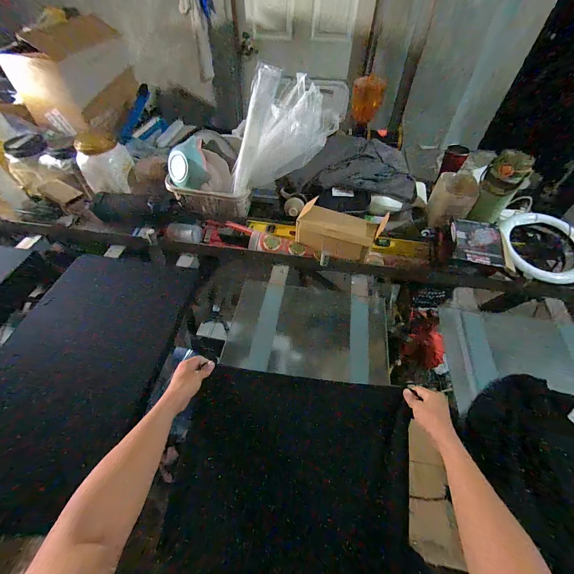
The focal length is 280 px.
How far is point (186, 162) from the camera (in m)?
0.83
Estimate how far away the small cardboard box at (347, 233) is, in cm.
82.3
